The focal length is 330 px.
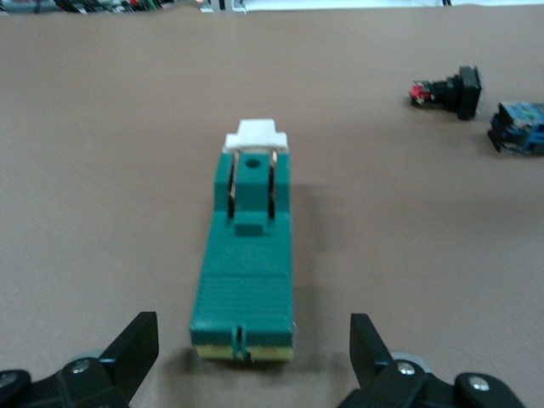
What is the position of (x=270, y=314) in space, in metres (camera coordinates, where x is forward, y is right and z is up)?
(0.139, -0.002, -0.045)

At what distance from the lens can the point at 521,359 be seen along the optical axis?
0.15m

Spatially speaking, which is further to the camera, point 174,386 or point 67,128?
point 67,128

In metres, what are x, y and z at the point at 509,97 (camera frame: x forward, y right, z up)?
(0.348, 0.251, 0.118)

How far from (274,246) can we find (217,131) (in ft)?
0.56

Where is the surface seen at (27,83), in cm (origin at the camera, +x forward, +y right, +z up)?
(38.1, -28.8, 14.5)

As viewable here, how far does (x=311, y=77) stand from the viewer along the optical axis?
1.268ft

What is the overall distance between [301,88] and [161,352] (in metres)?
0.30

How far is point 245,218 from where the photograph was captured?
17.2 centimetres

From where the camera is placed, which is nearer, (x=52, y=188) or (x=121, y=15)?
(x=52, y=188)

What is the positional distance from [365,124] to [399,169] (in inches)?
2.81

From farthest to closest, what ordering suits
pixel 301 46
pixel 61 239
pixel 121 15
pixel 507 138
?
pixel 121 15, pixel 301 46, pixel 507 138, pixel 61 239

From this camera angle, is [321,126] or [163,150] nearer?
[163,150]

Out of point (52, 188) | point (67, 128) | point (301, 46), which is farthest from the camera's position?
point (301, 46)

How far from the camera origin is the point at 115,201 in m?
0.23

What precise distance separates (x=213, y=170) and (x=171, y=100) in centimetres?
13.5

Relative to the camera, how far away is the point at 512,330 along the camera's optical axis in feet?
0.53

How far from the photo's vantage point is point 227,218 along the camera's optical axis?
0.587ft

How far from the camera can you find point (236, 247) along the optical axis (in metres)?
0.16

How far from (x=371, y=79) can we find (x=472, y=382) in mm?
356

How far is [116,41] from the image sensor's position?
490mm

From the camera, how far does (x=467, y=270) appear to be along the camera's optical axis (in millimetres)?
189

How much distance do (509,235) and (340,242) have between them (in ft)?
0.36
